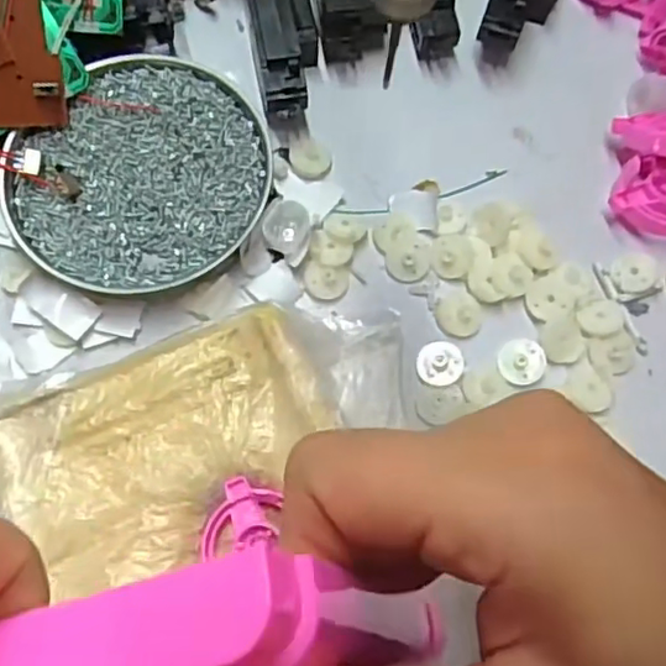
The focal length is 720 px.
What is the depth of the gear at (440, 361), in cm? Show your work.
Edge pixels: (415, 364), (464, 364)
True size ~ 2.5 cm
Size in pixels = 464 - 415 = 49 px
Depth = focal length * true size / size in pixels = 720 * 2.5 / 49 = 36.7 cm
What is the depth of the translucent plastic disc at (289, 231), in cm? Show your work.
Edge pixels: (286, 199), (286, 257)
True size ~ 3.0 cm
Size in pixels = 257 - 199 = 58 px
Depth = focal length * true size / size in pixels = 720 * 3.0 / 58 = 37.2 cm
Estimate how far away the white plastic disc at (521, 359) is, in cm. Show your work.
Edge pixels: (496, 362), (547, 363)
True size ~ 2.5 cm
Size in pixels = sqrt((547 - 496)**2 + (363 - 362)**2) = 51 px
Depth = focal length * true size / size in pixels = 720 * 2.5 / 51 = 35.3 cm
